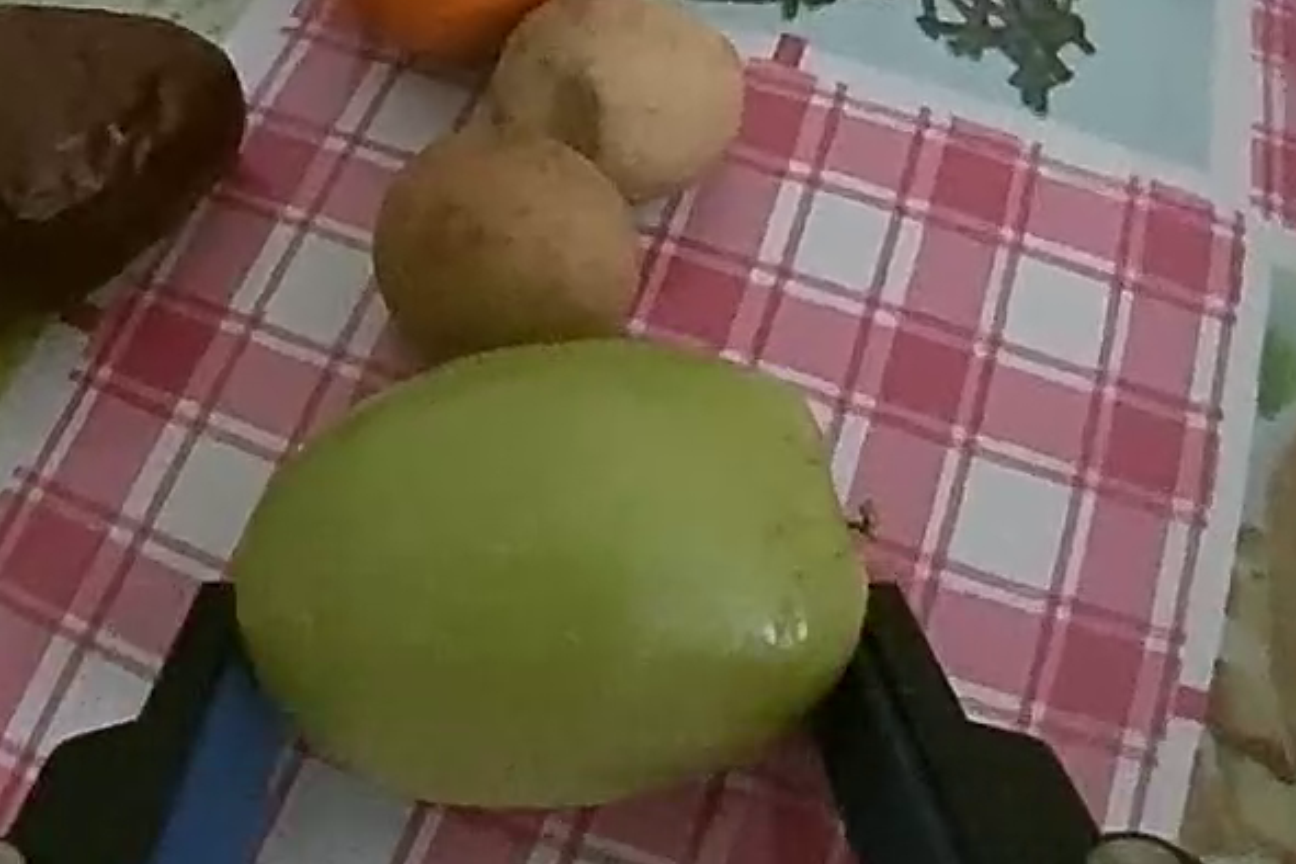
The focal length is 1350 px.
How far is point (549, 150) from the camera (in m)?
0.13
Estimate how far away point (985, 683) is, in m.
0.12
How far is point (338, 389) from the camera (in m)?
0.14
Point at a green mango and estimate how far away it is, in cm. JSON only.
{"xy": [562, 573], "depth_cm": 9.5}
